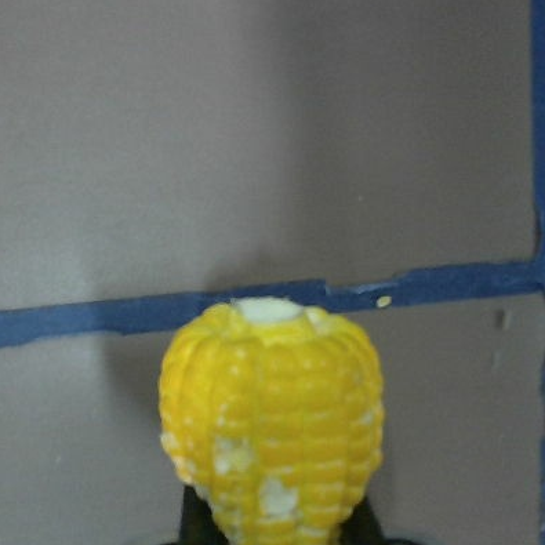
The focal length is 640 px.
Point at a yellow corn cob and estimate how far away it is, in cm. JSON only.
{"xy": [272, 413], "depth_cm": 11.8}
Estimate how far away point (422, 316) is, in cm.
17.5
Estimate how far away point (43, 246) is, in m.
0.170
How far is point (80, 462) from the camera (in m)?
0.181
